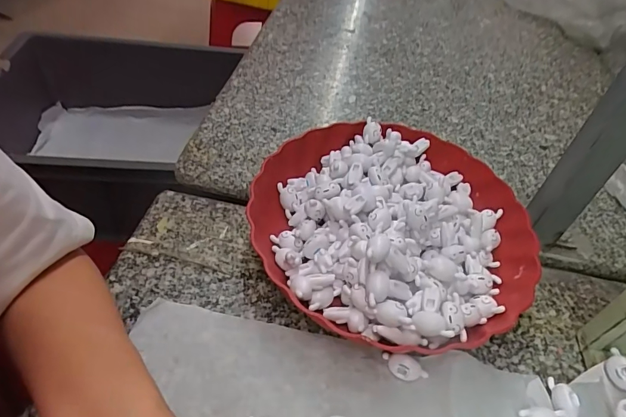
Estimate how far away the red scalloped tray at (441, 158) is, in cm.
38.0
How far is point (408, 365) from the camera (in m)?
0.31
